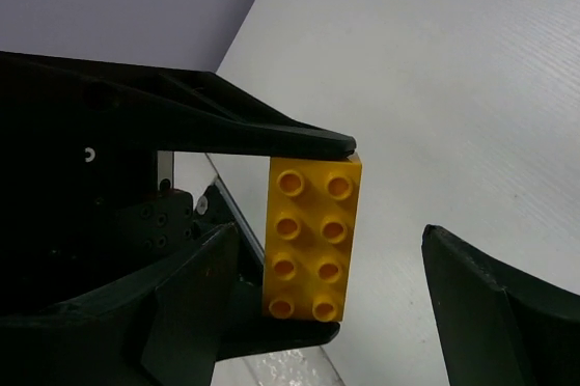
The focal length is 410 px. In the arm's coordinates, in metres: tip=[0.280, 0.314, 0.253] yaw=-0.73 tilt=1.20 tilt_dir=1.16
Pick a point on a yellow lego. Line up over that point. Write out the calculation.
Yellow lego: pixel (312, 193)
Where the gripper would land: (328, 232)
Gap right in the image ≈ 0.003 m
Gap up in the image ≈ 0.012 m
Image right, in the arm's axes = (cos(yaw), sin(yaw)) = (cos(-0.73), sin(-0.73)) = (0.745, -0.667)
Image up, in the arm's axes = (-sin(yaw), cos(yaw)) = (0.667, 0.745)
Move = gap right * image right + gap up * image up = 0.003 * (0.745, -0.667) + 0.012 * (0.667, 0.745) = (0.010, 0.007) m
New position = tip + move = (0.280, 0.314) + (0.010, 0.007) = (0.290, 0.321) m
Distance to move = sqrt(0.010^2 + 0.007^2) = 0.012 m
Lined up to begin with (within 0.02 m)? 0.012 < 0.02, so yes
